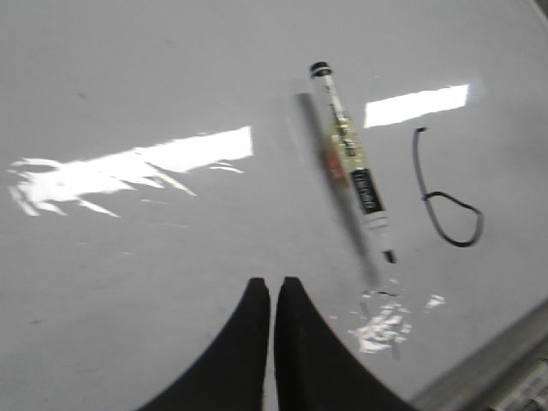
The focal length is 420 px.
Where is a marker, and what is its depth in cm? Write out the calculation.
Location: (345, 153)
Edges: (310, 66), (385, 259)
Apparent span = √((385 − 310)² + (259 − 66)²) = 207 px
Actual span ≈ 13.9 cm
Distance from the camera = focal length × actual span ÷ apparent span = 420 × 13.9 ÷ 207 = 28.2 cm
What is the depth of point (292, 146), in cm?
28.4
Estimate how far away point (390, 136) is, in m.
0.324
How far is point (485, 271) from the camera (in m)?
0.308
